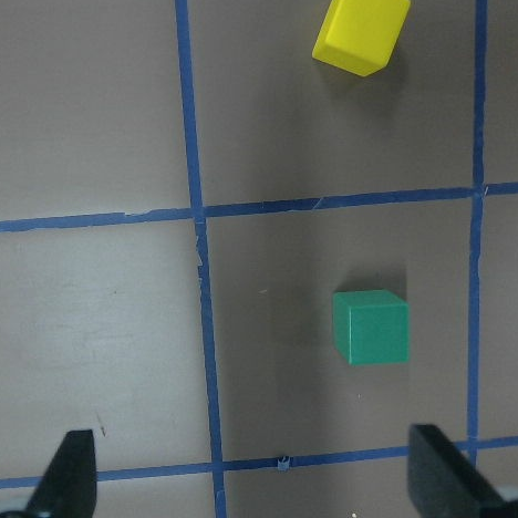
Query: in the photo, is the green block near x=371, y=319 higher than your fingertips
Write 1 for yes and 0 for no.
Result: 1
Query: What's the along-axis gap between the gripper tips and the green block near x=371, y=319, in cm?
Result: 25.0 cm
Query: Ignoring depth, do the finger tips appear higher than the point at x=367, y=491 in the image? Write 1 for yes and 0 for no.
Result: 1
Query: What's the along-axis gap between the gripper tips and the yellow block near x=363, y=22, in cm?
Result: 23.7 cm
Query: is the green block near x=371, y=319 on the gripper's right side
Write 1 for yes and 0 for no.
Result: 1
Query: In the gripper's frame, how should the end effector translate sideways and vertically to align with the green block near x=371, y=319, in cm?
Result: Right: 11.6 cm, down: 2.3 cm
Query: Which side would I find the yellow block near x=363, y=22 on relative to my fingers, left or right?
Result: Right
